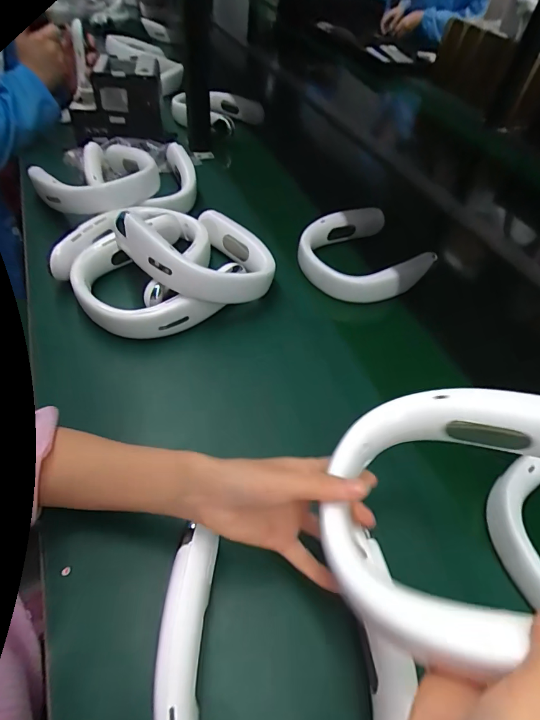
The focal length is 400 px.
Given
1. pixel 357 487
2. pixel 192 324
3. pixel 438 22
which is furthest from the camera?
pixel 438 22

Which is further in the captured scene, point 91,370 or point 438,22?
point 438,22

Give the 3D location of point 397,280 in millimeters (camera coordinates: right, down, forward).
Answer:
(194, -121, 609)

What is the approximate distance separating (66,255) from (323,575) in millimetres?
506

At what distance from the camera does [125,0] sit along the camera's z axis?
4.831 ft

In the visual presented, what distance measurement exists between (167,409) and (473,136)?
4.196ft

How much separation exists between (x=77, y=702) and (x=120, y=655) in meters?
0.04

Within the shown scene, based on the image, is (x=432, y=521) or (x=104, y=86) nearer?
(x=432, y=521)

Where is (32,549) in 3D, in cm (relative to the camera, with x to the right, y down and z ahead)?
(-20.5, 16.4, 34.5)

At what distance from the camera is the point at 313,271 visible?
2.084 ft

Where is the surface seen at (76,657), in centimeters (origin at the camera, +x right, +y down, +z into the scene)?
(-15.5, 23.9, 32.1)

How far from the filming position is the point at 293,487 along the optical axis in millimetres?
273

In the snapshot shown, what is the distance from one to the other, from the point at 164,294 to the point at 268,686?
0.42 m

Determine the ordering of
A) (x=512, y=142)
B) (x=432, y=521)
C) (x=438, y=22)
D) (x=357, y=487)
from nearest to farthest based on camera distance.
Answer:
(x=357, y=487)
(x=432, y=521)
(x=512, y=142)
(x=438, y=22)

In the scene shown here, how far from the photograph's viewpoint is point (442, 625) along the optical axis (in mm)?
206

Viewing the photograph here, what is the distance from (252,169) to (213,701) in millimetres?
977

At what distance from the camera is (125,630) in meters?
0.34

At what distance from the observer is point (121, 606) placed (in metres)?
0.35

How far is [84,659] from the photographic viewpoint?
1.054 ft

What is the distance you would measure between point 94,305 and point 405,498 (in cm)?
43.0

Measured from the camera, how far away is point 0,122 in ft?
2.52

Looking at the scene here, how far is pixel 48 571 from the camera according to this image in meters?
0.34

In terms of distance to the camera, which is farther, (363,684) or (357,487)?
(363,684)
